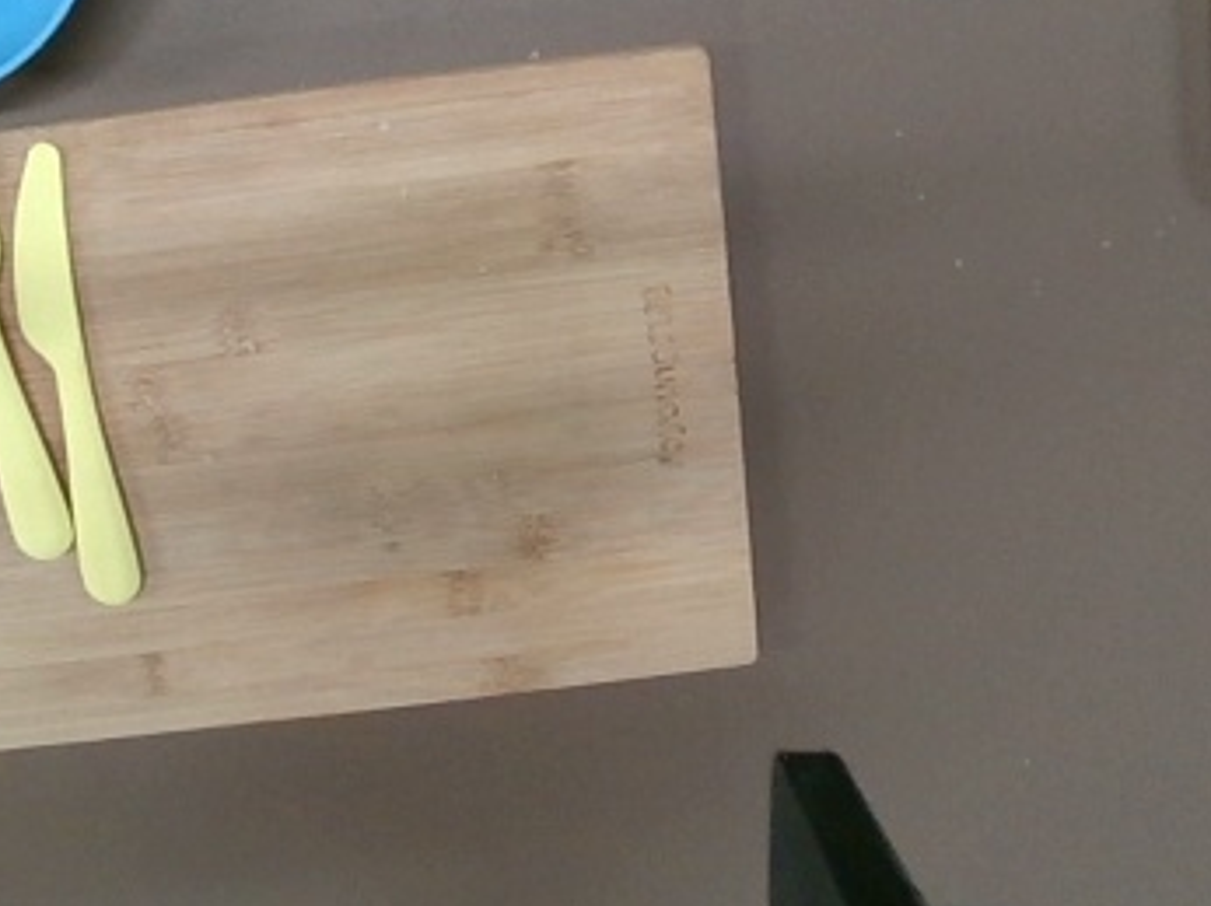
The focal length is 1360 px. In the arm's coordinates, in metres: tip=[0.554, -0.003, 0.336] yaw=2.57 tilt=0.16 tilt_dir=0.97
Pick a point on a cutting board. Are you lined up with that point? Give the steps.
Cutting board: at (344, 397)
Where the gripper would land: (432, 223)
Error right in the picture ≈ -0.034 m
Error up in the picture ≈ -0.064 m
Picture right, in the arm's axes = (cos(yaw), sin(yaw)) = (cos(2.57), sin(2.57)) = (-0.841, 0.541)
Picture up, in the arm's axes = (-sin(yaw), cos(yaw)) = (-0.541, -0.841)
Move = error right · picture right + error up · picture up = -0.034 · (-0.841, 0.541) + (-0.064) · (-0.541, -0.841) = (0.063, 0.035) m
Goal = tip + move = (0.554, -0.003) + (0.063, 0.035) = (0.617, 0.032) m
Length of the move = √(0.063² + 0.035²) = 0.072 m
Lined up (within 0.02 m)? 0.072 ≥ 0.02, so no
